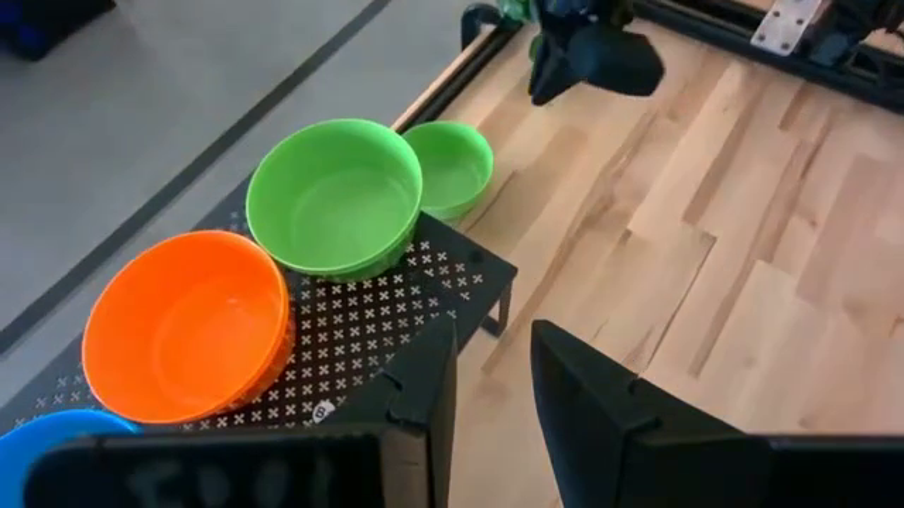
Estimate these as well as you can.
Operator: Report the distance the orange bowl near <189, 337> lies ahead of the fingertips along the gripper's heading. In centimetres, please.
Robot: 17.4 cm
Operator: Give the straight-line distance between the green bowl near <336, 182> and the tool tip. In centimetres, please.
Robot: 27.7 cm
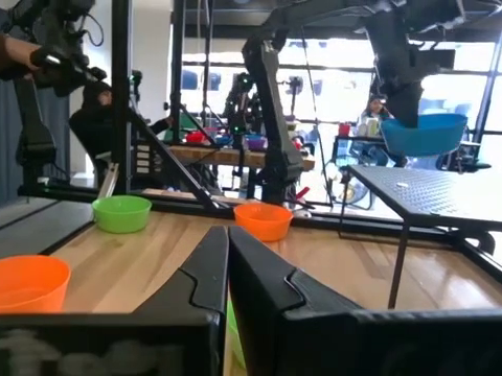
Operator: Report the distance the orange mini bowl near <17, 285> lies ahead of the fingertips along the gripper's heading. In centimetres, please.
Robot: 26.1 cm
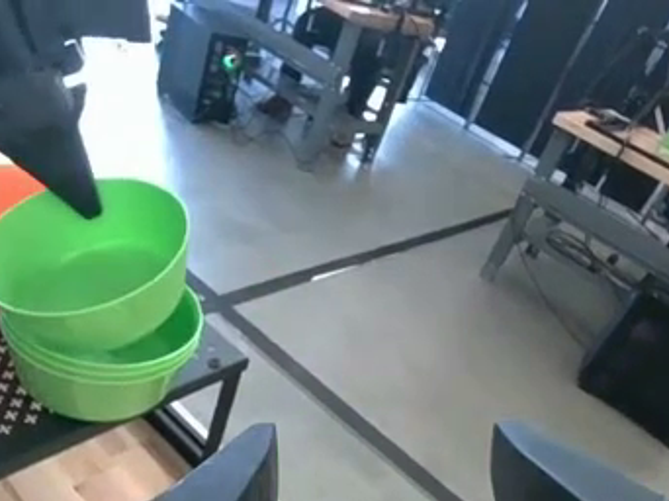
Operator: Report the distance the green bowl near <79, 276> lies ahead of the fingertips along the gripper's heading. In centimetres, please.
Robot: 30.1 cm
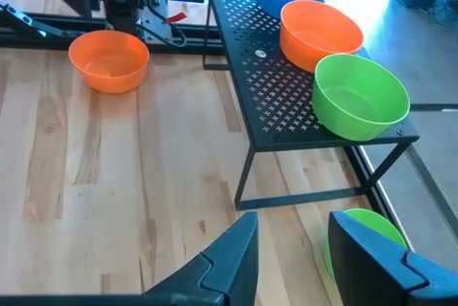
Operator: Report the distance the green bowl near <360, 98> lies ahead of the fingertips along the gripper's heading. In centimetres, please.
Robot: 33.7 cm
